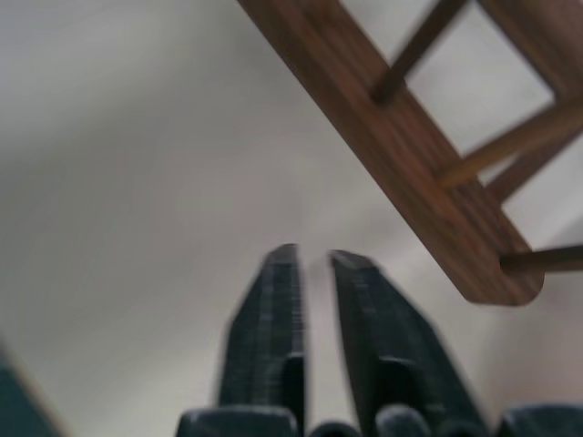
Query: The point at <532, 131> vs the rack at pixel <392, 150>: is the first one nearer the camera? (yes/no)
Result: Yes.
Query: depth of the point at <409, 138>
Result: It's 12.4 centimetres away.
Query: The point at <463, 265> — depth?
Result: It's about 12.2 centimetres away.
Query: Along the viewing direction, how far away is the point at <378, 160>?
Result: I'd say 12.8 centimetres.
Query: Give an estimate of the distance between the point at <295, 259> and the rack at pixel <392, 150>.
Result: It comes to 6.0 centimetres.
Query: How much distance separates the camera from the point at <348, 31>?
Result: About 12.5 centimetres.
